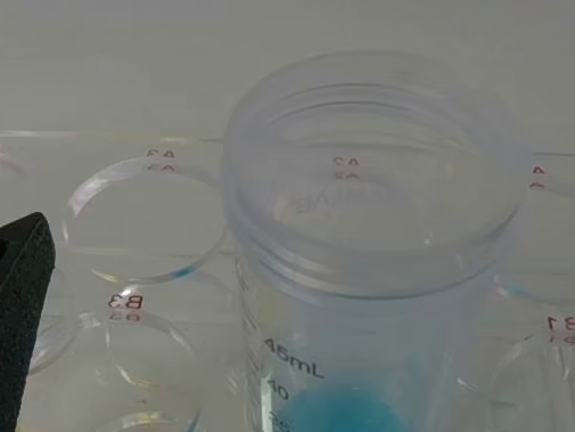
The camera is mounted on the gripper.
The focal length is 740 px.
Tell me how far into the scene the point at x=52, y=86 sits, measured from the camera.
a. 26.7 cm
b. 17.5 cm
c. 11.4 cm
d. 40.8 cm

a. 26.7 cm

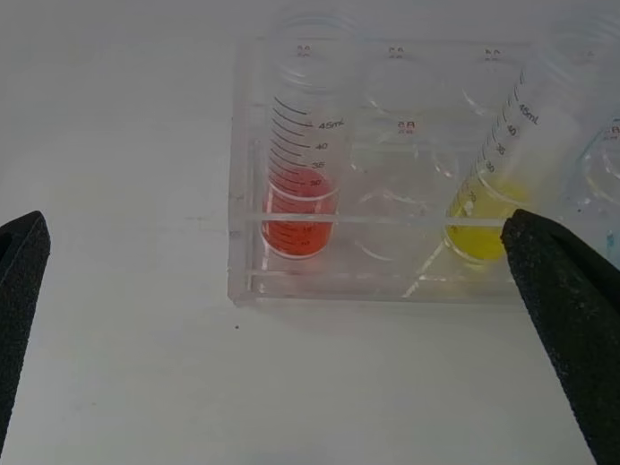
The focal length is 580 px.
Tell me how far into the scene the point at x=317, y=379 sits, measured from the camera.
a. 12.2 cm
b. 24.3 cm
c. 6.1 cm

b. 24.3 cm

